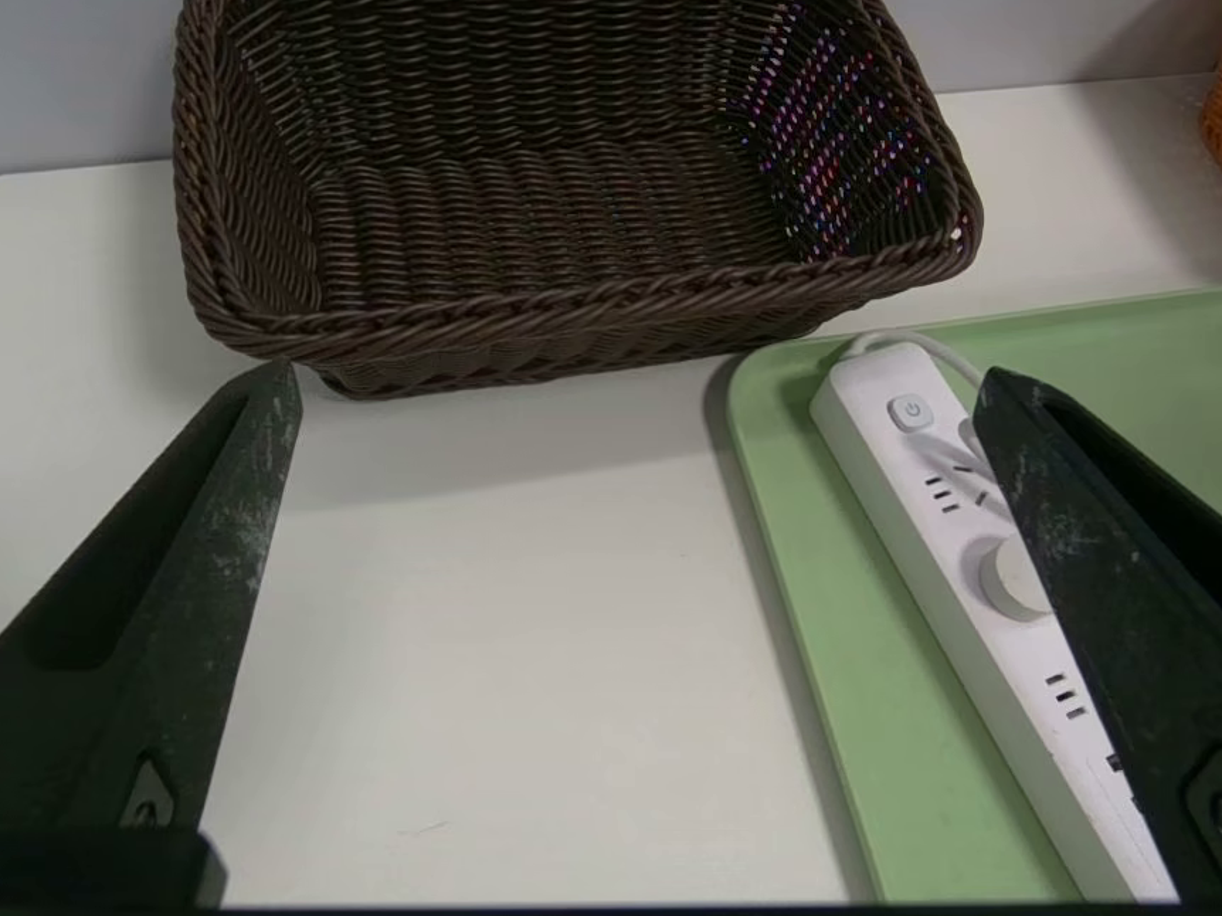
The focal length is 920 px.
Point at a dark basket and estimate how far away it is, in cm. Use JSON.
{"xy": [563, 155], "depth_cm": 47.5}
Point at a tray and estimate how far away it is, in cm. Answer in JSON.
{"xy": [1187, 365], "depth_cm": 44.1}
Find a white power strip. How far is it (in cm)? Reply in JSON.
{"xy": [890, 417], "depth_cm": 37.9}
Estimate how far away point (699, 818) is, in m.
0.327
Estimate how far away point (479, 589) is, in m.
0.366
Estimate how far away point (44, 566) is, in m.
0.359
